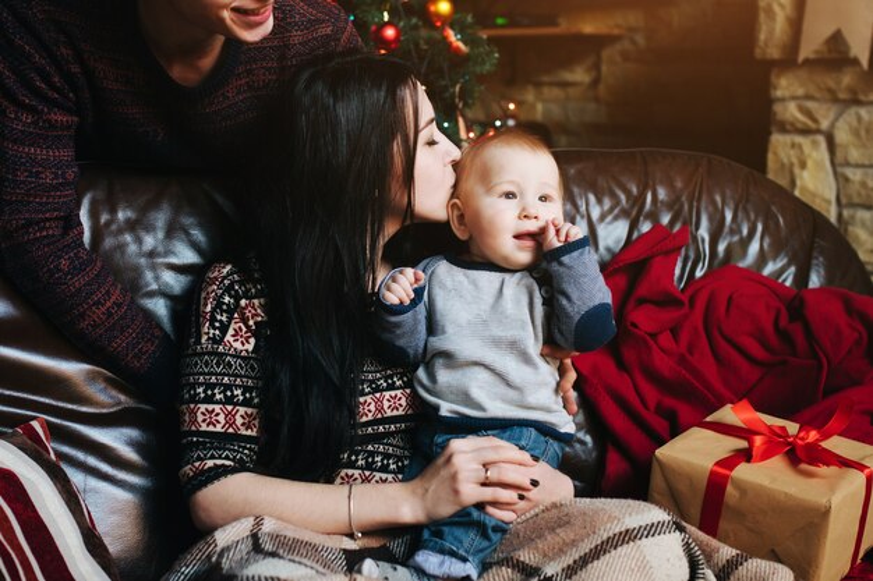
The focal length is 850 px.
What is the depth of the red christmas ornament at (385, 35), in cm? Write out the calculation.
Edge pixels: (385, 22), (385, 53)
True size ~ 9.6 cm
Size in pixels = 53 - 22 = 31 px
Distance = focal length * true size / size in pixels = 850 * 9.6 / 31 = 263.2 cm
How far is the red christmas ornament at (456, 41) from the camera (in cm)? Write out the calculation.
Edge pixels: (443, 28), (466, 54)
True size ~ 11.6 cm
Size in pixels = sqrt((466 - 443)**2 + (54 - 28)**2) = 35 px
Distance = focal length * true size / size in pixels = 850 * 11.6 / 35 = 281.7 cm
